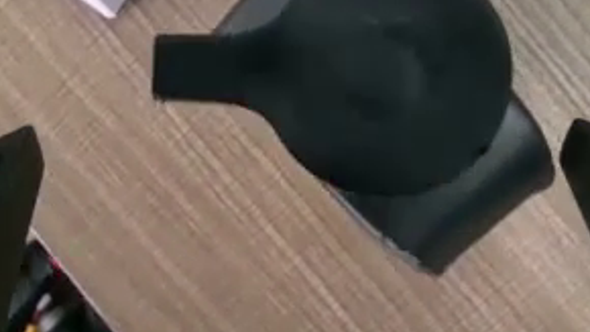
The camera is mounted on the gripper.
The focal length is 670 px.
Along the camera's viewing axis, the spot at (271, 157) is 22.7 cm out.
The depth at the spot at (338, 227) is 22.7 cm.
Seen from the camera, the spot at (228, 278) lies at a depth of 22.9 cm.
